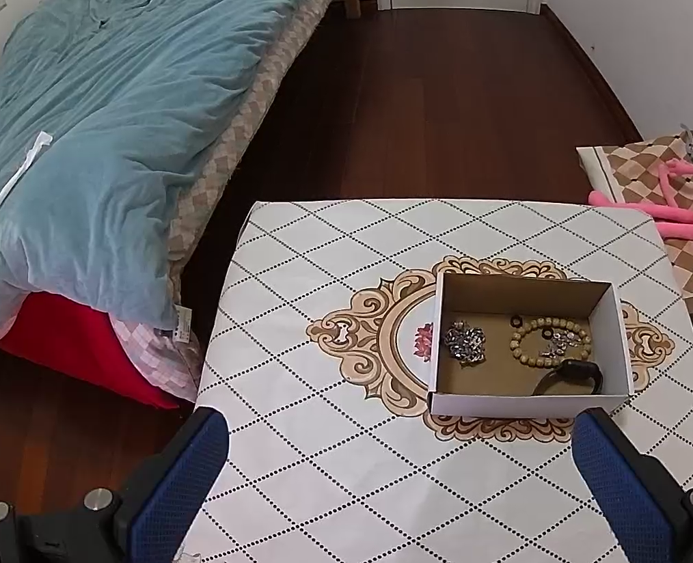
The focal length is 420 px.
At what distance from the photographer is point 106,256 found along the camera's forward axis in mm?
442

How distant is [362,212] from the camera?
53.9 cm

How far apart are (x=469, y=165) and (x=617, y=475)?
4.064 feet

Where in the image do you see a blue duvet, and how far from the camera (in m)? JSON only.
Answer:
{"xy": [74, 152], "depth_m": 0.455}

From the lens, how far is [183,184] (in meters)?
0.572

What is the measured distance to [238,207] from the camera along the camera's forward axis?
122.4 centimetres

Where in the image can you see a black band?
[571,376]

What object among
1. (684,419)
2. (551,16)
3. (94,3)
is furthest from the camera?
(551,16)

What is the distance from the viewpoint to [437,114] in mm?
1370

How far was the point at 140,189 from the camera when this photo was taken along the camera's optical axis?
1.561 ft

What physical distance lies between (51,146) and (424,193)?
949 mm

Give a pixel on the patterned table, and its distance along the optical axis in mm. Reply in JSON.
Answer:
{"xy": [368, 507], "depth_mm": 341}

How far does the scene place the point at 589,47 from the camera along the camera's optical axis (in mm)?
1397

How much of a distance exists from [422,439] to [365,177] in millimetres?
970

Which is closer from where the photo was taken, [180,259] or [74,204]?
[74,204]

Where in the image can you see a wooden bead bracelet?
(549, 345)

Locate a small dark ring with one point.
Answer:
(516, 321)

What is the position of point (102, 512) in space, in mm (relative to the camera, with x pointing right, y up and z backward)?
(-52, -46, -66)

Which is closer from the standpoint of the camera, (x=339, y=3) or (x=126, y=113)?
(x=126, y=113)

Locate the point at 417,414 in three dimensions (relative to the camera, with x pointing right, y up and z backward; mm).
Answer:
(67, -128, -386)

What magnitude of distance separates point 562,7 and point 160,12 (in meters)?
1.861

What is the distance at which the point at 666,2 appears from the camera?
745 mm

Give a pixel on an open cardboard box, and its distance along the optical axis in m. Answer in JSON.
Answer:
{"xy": [617, 330], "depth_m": 0.330}
